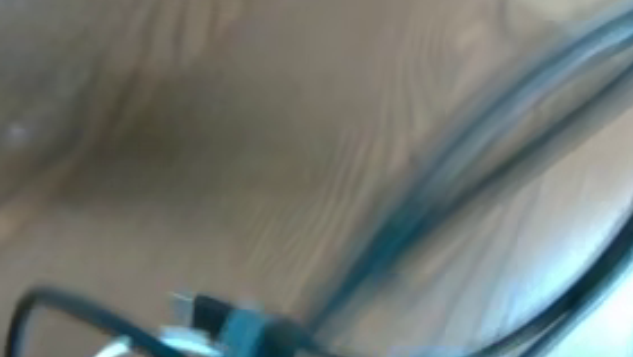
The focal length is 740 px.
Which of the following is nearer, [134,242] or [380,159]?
[134,242]

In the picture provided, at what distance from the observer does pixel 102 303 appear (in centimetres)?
36.5

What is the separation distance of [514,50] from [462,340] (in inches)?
14.90

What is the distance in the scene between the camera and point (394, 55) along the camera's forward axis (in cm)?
65.1

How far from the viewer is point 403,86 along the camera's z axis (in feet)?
2.05

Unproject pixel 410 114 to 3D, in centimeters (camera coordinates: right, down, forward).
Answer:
(7.2, -5.0, 60.2)

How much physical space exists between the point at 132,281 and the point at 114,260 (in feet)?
0.05

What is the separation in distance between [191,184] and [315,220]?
85 millimetres

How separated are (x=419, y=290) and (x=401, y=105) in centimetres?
18.3

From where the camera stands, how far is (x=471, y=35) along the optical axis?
0.74 metres

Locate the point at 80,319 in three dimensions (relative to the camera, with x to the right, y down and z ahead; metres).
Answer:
(-0.119, 0.071, 0.354)

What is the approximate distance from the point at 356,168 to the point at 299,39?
13.6 centimetres

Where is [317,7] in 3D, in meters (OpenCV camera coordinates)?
(-0.002, -0.144, 0.647)

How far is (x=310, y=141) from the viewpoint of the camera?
52.6cm

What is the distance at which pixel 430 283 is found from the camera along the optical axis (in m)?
0.48

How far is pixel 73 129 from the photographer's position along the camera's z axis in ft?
1.42

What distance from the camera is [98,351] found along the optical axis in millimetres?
348

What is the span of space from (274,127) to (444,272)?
0.15 metres

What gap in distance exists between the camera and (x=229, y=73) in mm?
536
